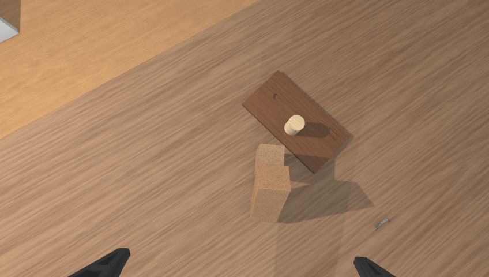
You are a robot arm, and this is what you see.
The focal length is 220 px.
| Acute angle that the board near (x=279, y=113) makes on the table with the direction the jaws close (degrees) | 43 |
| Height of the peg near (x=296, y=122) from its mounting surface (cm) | 4.2 |
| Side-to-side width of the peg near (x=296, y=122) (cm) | 3.1 |
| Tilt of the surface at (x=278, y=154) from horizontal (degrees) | 0 |
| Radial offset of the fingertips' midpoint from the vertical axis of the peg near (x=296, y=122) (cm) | 18.6 |
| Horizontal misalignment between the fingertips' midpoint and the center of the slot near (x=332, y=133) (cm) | 24.1 |
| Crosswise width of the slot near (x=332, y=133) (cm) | 1.2 |
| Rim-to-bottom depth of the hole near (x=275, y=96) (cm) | 0.4 |
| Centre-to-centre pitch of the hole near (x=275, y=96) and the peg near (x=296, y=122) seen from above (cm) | 7.6 |
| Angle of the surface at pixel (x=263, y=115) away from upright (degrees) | 90 |
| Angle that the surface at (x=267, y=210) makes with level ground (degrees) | 60 |
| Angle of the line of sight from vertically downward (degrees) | 12 |
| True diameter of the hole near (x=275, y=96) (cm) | 1.3 |
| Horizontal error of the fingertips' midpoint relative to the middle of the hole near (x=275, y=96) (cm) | 23.3 |
